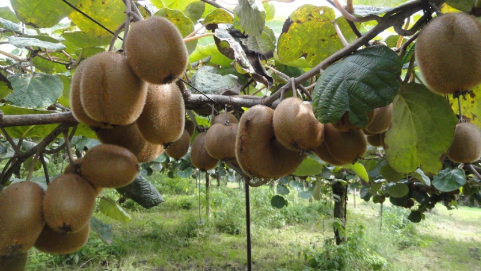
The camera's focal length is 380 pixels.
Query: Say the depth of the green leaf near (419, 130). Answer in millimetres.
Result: It's 396 millimetres away.
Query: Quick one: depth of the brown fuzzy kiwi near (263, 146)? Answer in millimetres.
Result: Somewhere near 399 millimetres.
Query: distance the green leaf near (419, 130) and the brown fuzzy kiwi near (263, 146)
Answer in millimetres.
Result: I get 165 millimetres.
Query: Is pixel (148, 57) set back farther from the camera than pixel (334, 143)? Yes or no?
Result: no
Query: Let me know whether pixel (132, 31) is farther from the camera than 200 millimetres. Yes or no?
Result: yes
